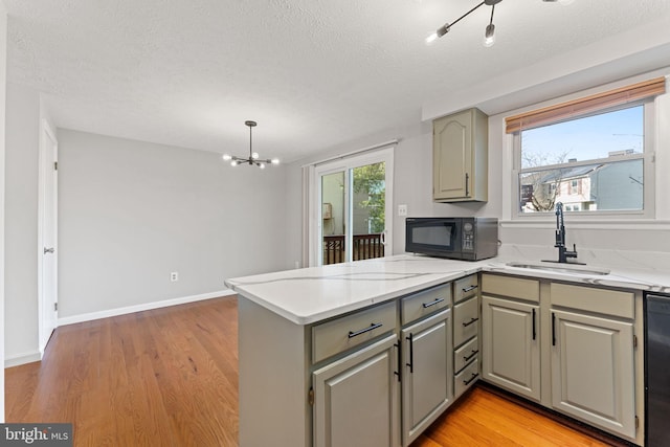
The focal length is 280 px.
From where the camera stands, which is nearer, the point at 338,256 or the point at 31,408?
the point at 31,408

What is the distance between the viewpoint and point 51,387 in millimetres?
2012

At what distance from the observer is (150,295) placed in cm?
380

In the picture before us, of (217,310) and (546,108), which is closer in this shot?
(546,108)

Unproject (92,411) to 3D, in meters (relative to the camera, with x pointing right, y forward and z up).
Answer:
(-1.52, 1.76, -1.18)

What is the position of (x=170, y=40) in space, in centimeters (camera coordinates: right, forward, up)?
(-100, 171, 111)

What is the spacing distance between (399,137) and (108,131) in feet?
11.3

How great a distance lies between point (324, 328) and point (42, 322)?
3122 mm

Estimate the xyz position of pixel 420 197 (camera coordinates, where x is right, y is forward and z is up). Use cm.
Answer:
(92, 305, 28)

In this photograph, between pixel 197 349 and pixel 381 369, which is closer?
pixel 381 369

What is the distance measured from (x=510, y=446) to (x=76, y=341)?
12.2ft

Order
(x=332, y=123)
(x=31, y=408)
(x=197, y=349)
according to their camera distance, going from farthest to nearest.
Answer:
(x=332, y=123) → (x=197, y=349) → (x=31, y=408)

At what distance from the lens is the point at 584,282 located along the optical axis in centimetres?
155

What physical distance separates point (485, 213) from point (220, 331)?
2.93 meters

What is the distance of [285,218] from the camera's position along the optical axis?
515 cm

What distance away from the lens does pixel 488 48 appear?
179cm

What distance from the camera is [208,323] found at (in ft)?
10.7

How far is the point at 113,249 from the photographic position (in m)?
3.54

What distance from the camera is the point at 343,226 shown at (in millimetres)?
4125

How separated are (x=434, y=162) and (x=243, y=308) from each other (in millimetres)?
2073

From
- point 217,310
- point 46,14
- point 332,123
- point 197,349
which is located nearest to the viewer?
point 46,14

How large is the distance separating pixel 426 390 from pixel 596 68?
2211mm

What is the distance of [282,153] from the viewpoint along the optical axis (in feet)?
14.6
